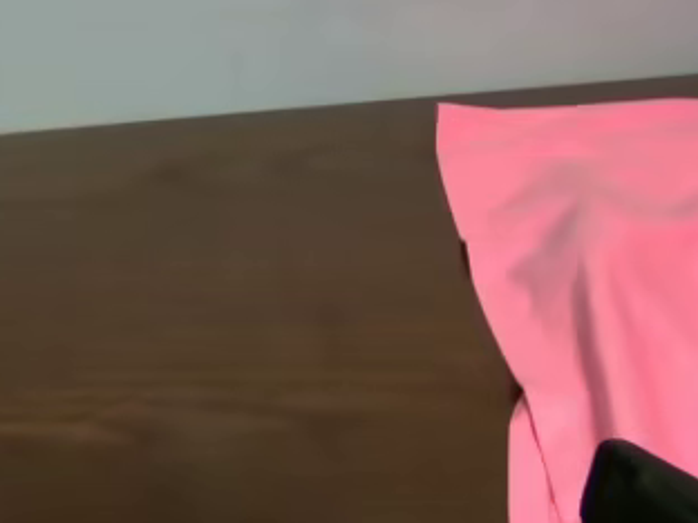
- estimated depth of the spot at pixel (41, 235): 18 in
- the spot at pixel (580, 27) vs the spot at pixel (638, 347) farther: the spot at pixel (580, 27)
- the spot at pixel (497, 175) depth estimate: 20 in
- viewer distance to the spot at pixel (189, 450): 12 in
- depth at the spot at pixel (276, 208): 19 in
